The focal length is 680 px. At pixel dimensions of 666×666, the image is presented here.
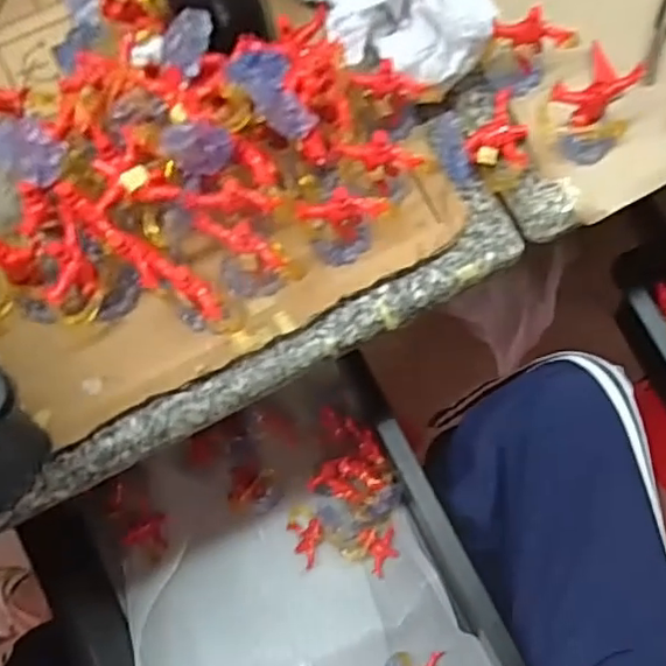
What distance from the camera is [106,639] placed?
0.543m

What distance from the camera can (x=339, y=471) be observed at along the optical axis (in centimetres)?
59.1

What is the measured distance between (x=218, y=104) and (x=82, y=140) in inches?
3.07

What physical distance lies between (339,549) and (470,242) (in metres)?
0.302

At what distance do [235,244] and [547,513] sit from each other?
0.978 ft

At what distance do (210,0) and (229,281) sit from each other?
0.147 metres

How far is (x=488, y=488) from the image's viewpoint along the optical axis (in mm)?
536

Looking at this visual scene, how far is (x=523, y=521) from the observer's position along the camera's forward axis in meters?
0.509

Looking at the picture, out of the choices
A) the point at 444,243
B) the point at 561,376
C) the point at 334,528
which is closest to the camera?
the point at 444,243

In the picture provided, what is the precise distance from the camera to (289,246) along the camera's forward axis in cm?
43.5

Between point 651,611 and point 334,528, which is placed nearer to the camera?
point 651,611

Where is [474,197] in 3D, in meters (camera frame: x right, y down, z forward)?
(0.092, -0.079, 0.452)

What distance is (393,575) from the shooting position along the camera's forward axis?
593 mm

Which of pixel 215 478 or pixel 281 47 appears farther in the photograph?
pixel 215 478

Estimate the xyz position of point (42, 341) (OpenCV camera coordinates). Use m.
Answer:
(-0.163, 0.013, 0.431)

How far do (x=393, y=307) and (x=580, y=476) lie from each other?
20.0cm

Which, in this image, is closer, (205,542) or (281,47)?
(281,47)

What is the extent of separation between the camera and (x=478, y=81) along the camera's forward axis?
1.560 ft

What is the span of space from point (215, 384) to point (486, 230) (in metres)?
0.192

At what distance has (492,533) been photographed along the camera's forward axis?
1.722ft

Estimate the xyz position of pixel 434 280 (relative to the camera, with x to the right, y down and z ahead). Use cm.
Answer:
(6.5, -2.7, 43.4)

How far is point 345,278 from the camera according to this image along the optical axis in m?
0.429

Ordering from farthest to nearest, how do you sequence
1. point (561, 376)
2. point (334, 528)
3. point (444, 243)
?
point (334, 528)
point (561, 376)
point (444, 243)
